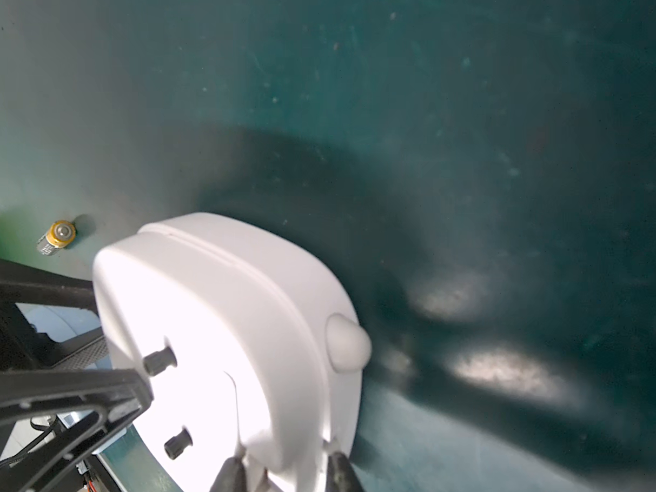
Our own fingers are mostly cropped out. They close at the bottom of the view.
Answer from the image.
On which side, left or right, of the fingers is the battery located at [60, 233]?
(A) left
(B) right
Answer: (A)
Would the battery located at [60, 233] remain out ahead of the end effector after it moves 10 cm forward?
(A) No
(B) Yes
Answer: (B)
